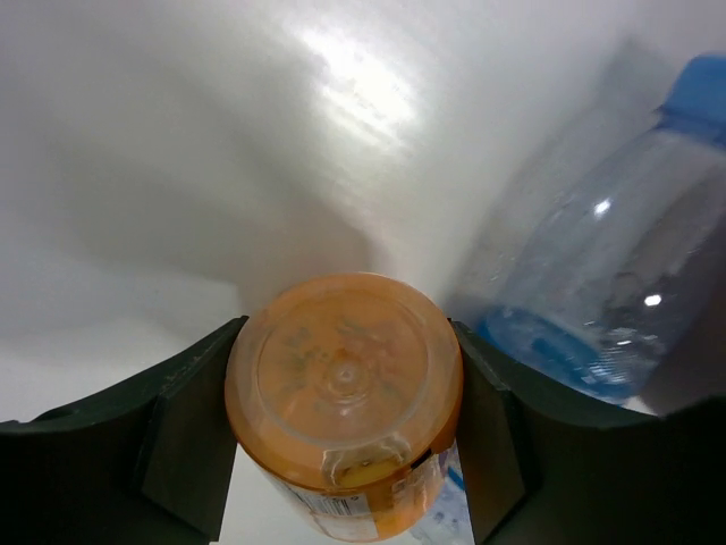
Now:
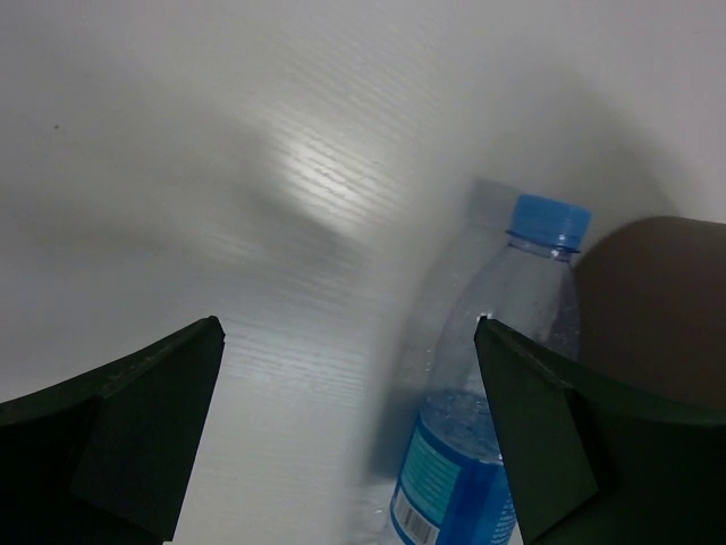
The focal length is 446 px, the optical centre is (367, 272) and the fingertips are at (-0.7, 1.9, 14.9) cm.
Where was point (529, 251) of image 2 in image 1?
[687, 136]
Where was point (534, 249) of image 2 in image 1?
[698, 133]
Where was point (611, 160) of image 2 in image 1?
out of view
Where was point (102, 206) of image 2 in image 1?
out of view
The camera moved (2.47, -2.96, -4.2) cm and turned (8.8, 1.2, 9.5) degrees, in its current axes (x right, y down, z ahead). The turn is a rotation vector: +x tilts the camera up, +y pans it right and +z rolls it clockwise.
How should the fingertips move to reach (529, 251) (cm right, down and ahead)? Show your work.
Match in image 1: (687, 136)
Lens distortion: small
Without the rotation = (687, 136) rotated by (-8.8, -1.2, -9.5) degrees = (641, 162)
Disparity in x = 641 - 529 = 112 px
Pixels from centre = 641 - 367 = 274 px
Depth = (focal length * move right - pixels from centre * move ahead) / disparity = (446 * 2.47 - 274 * (-4.2)) / 112 = (1101.62 - (-1150.8)) / 112 = 2252.42 / 112 = 20.1 cm
Right of the camera = (x - centre x) * depth / focal length = (529 - 367) * 20.1 / 446 = 7.3 cm
Down from the camera = (y - centre y) * depth / focal length = (251 - 272) * 20.1 / 446 = -0.9 cm
Offset = (right, down, depth) - fingertips = (7.3, -0.9, 20.1) - (-0.7, 1.9, 14.9) = (8.0, -2.8, 5.2) cm
Would the fingertips close on that exact spot? no
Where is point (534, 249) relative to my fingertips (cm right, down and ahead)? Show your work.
Match in image 1: (698, 133)
Lens distortion: small
Without the rotation = (698, 133) rotated by (-8.8, -1.2, -9.5) degrees = (650, 158)
Disparity in x = 650 - 534 = 116 px
Pixels from centre = 650 - 367 = 283 px
Depth = (focal length * move right - pixels from centre * move ahead) / disparity = (446 * 2.47 - 283 * (-4.2)) / 116 = (1101.62 - (-1188.6)) / 116 = 2290.22 / 116 = 19.7 cm
Right of the camera = (x - centre x) * depth / focal length = (534 - 367) * 19.7 / 446 = 7.4 cm
Down from the camera = (y - centre y) * depth / focal length = (249 - 272) * 19.7 / 446 = -1.0 cm
Offset = (right, down, depth) - fingertips = (7.4, -1.0, 19.7) - (-0.7, 1.9, 14.9) = (8.1, -2.9, 4.8) cm
Would the fingertips close on that exact spot? no
